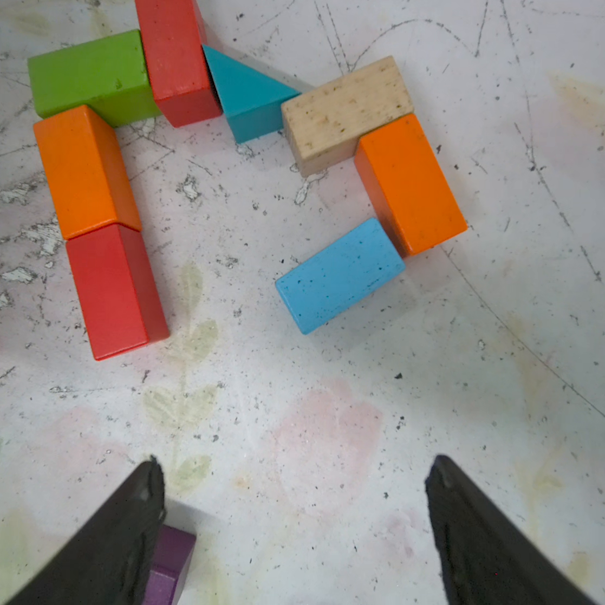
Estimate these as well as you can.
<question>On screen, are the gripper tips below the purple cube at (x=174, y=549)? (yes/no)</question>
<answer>no</answer>
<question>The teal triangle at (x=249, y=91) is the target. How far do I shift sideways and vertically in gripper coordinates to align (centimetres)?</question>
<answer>2.2cm left, 8.3cm up</answer>
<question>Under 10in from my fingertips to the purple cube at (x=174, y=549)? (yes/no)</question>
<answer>yes</answer>
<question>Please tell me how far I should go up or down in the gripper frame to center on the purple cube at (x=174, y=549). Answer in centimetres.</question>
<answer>10.7cm down</answer>
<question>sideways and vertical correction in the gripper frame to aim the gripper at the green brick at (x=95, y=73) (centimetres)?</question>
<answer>10.1cm left, 9.0cm up</answer>
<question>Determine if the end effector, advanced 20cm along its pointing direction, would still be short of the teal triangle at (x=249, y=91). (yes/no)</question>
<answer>no</answer>
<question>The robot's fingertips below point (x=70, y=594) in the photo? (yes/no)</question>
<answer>no</answer>
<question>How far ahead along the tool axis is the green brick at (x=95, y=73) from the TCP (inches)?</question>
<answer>5.8in</answer>
